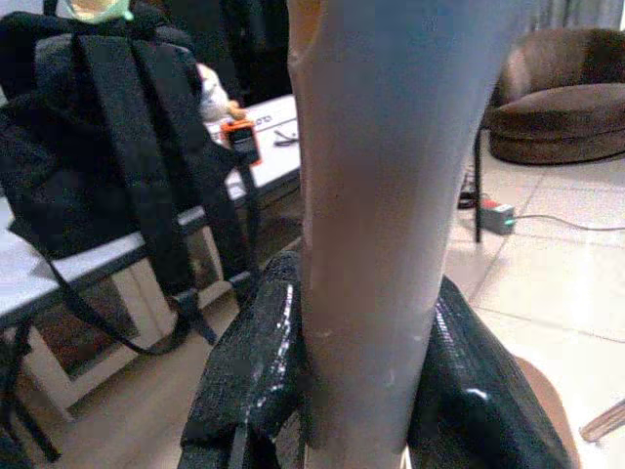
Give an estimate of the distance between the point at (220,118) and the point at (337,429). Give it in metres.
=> 0.634 m
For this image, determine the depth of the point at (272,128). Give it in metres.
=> 1.001 m
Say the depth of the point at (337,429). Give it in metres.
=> 0.068 m
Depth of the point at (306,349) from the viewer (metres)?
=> 0.065 m
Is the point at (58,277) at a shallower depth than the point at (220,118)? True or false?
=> true
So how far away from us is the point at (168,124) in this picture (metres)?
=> 0.452 m
